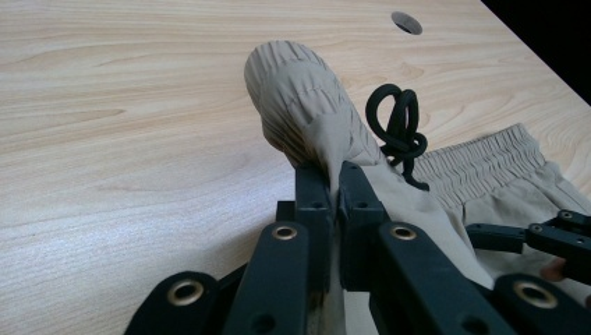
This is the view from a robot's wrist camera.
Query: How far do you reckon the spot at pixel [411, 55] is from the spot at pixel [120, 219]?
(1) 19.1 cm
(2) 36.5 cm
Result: 2
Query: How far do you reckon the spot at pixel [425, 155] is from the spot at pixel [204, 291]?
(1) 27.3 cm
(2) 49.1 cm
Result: 1
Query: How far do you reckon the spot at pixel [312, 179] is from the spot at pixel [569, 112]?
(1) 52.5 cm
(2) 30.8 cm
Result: 1
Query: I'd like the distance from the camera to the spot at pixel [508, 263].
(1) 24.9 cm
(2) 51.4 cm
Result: 1
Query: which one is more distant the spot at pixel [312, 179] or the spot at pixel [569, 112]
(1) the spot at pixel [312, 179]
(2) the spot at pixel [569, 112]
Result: 2
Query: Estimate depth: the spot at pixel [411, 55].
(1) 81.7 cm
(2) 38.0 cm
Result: 2
